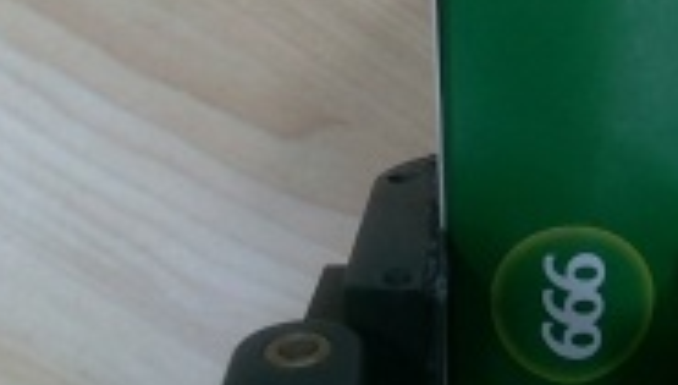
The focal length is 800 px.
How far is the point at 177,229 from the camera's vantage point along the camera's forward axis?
240mm

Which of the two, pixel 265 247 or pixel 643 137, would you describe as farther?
pixel 265 247

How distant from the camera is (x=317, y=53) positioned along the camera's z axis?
218 mm

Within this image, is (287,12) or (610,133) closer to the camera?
(610,133)

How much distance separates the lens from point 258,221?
236 millimetres

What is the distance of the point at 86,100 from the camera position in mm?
232

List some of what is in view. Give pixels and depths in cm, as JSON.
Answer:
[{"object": "green box", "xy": [588, 16], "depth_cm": 7.3}]

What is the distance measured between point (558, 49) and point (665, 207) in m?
0.020

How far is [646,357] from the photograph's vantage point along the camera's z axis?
0.270 feet

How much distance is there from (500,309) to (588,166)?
0.018m

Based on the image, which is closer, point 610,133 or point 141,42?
point 610,133

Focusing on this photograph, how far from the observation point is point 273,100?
22.4 centimetres

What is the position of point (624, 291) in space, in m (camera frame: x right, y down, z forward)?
(0.030, 0.011, 0.081)

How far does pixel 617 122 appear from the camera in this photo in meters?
0.076

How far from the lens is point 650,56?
0.242ft

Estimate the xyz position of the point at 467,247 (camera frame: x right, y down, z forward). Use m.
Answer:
(0.014, 0.006, 0.083)

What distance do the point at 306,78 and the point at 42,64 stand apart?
7.1 centimetres
